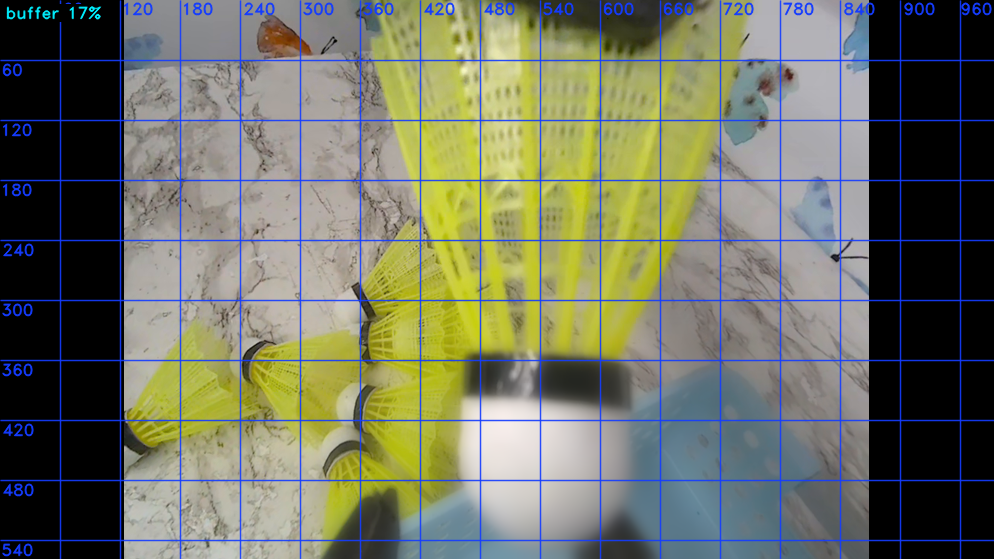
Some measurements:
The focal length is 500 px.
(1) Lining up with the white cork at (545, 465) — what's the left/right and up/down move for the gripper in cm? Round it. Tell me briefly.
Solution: 1cm right and 3cm up.
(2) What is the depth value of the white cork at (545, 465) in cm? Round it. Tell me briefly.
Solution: Its depth is about 7cm.
